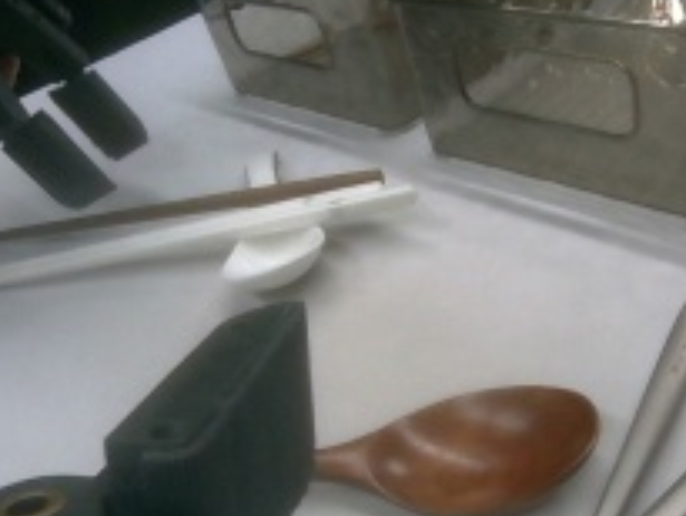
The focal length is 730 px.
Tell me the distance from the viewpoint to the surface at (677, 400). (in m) ~0.199 meters
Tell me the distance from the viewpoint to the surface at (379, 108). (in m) ~0.376 meters
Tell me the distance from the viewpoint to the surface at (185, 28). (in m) ~0.599 meters
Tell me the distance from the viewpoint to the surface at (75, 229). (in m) ~0.388 meters
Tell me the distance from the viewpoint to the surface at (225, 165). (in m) ~0.403 meters
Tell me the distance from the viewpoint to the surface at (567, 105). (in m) ~0.274 meters
